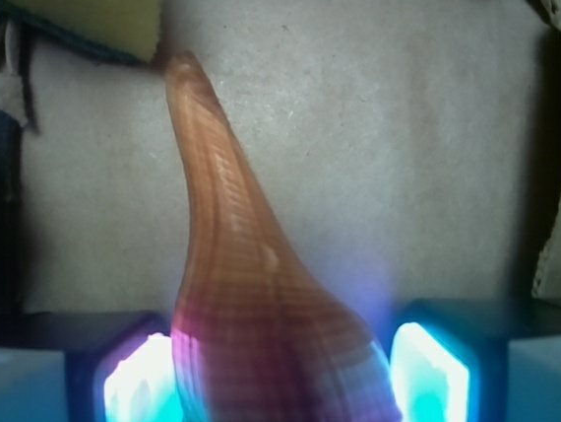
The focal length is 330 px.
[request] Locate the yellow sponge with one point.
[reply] <81, 5>
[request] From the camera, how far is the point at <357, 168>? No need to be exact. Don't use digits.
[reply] sixty-seven millimetres
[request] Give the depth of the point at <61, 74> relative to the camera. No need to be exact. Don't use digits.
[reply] fifty-nine millimetres
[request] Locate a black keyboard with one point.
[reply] not visible
